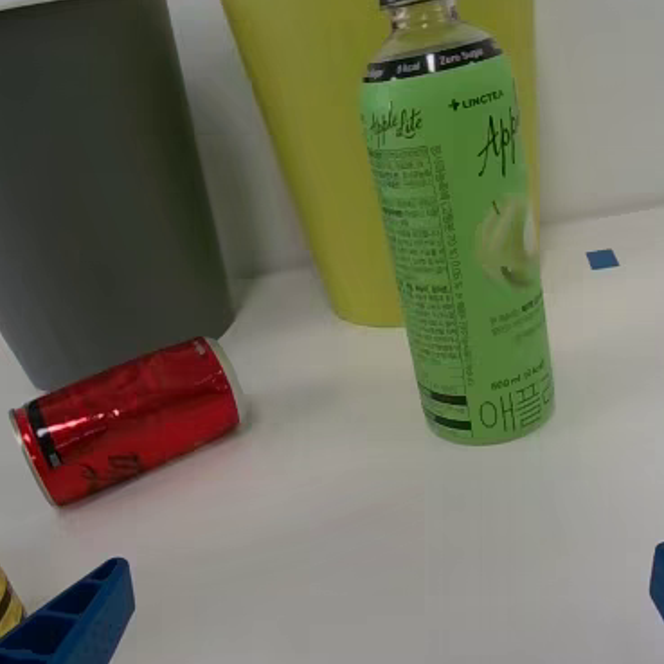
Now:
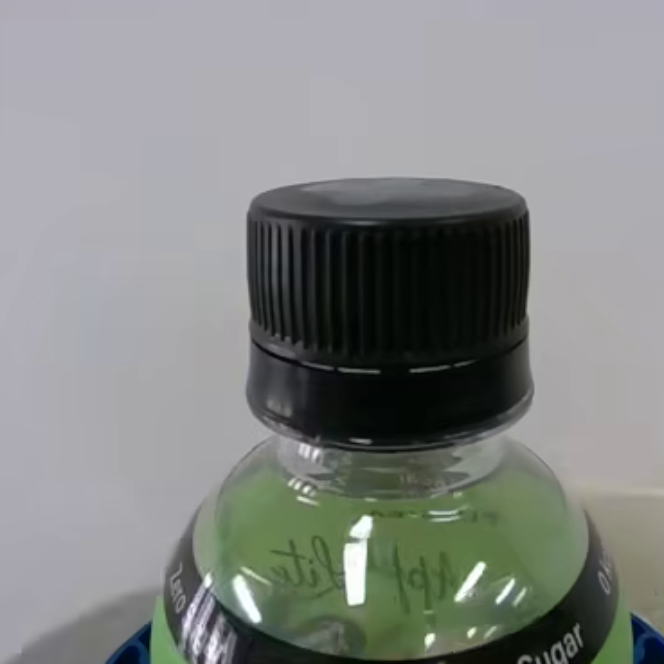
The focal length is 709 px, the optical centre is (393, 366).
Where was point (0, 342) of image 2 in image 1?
out of view
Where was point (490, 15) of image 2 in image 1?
out of view
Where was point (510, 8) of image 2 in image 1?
out of view
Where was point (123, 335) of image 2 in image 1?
out of view
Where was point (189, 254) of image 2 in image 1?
out of view
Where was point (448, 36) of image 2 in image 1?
out of view
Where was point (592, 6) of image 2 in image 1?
out of view
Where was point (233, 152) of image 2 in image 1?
out of view
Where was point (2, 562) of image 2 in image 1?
out of view
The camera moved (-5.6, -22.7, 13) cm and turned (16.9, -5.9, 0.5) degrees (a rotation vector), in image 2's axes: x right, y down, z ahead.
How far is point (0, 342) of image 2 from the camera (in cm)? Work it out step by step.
Same point in image 1: out of view, so can't triangulate
Depth by eye ~ 45.8 cm
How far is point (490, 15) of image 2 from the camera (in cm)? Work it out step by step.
Same point in image 1: out of view, so can't triangulate
Depth by eye ~ 39.6 cm
